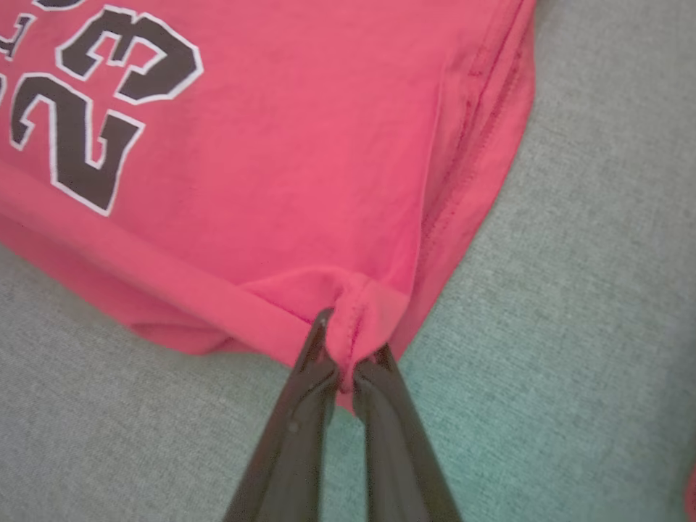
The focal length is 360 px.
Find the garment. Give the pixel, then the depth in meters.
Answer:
(282, 146), 0.155 meters

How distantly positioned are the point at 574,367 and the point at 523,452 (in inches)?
1.42

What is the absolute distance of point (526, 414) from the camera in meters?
0.125

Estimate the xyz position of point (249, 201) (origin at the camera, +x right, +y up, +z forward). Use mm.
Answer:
(-41, 24, 150)

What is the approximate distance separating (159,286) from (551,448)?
154mm

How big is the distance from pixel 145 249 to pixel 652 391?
198 mm

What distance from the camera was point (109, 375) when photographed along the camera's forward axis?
0.140m

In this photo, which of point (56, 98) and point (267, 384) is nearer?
point (267, 384)

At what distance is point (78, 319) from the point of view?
0.147 meters

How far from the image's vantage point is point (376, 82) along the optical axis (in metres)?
0.159

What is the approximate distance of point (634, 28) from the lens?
0.574 ft

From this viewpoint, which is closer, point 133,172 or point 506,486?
point 506,486

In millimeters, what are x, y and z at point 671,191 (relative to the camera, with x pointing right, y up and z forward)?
(131, 29, 146)

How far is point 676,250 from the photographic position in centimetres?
13.9

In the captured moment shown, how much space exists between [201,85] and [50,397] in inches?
5.90

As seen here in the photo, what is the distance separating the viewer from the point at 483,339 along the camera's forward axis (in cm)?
13.3

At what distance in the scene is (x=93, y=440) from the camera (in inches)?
5.30

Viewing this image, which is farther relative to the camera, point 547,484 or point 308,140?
point 308,140
